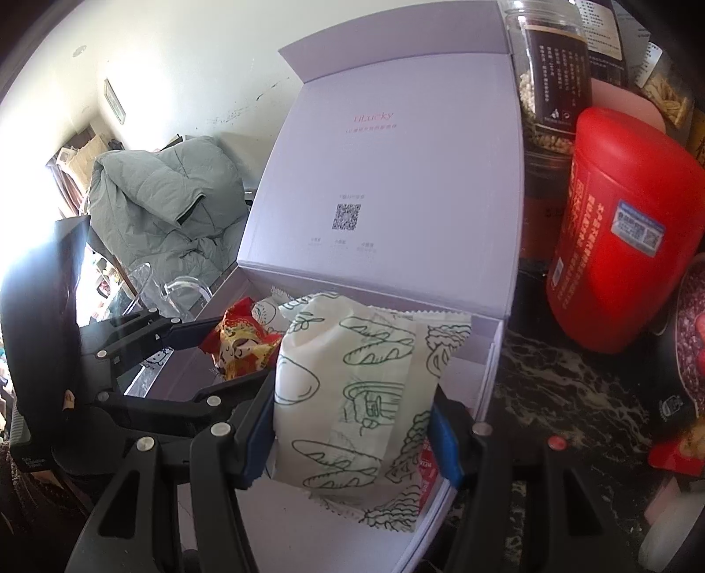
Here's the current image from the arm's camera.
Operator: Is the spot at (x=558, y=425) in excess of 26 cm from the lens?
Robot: No.
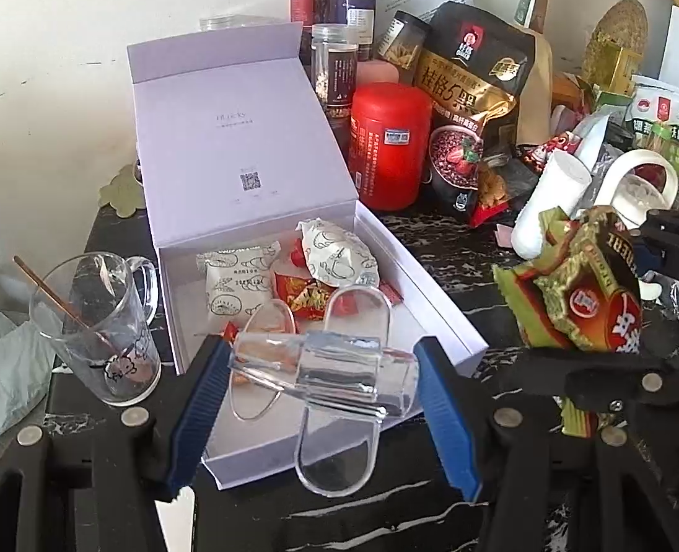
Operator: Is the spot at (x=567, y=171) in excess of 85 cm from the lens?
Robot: No.
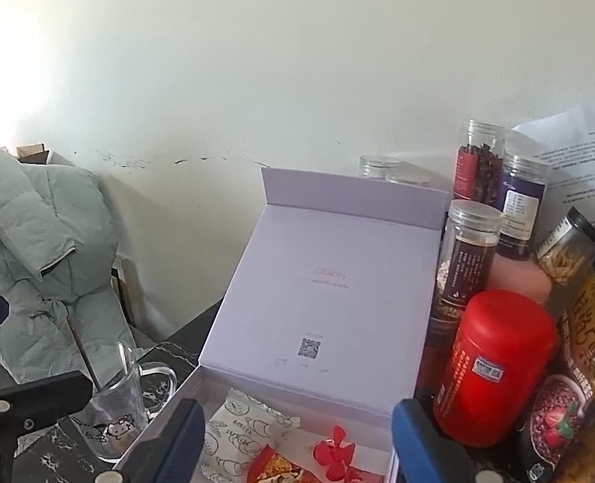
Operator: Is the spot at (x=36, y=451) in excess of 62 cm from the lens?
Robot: No.
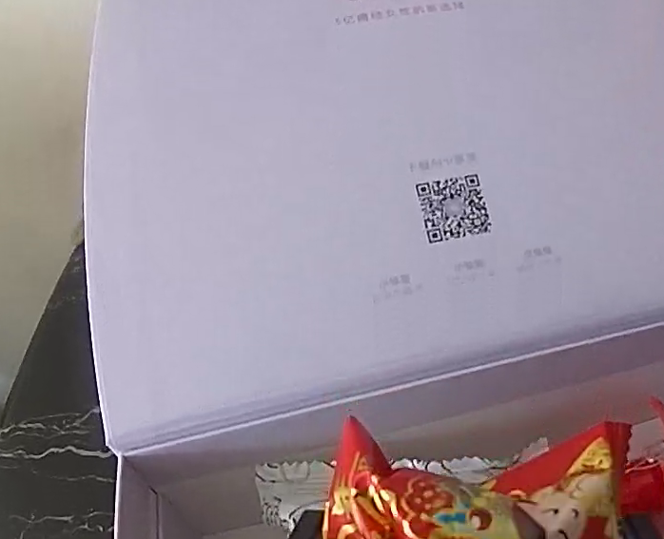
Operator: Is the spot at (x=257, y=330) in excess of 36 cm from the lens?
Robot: No.
